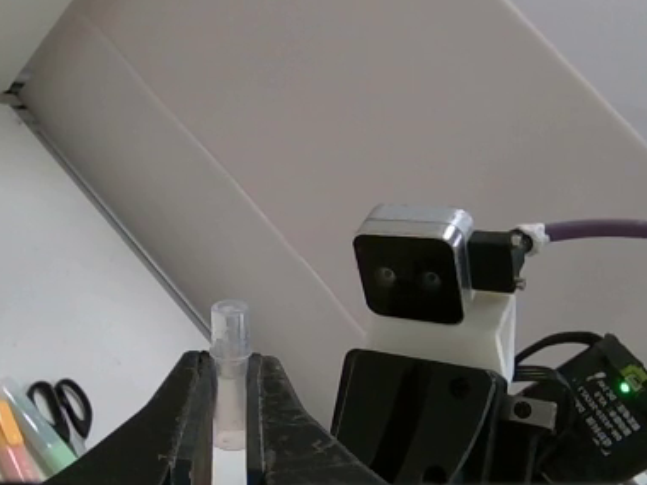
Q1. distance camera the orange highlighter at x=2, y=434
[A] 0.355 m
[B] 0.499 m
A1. B

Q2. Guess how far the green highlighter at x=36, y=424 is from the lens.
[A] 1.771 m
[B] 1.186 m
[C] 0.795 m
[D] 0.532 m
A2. D

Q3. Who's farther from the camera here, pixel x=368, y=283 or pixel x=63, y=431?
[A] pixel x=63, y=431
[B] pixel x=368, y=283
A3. A

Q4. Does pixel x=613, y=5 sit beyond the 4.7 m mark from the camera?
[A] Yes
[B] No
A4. B

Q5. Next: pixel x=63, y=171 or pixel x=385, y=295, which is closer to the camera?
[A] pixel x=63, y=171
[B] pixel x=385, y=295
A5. B

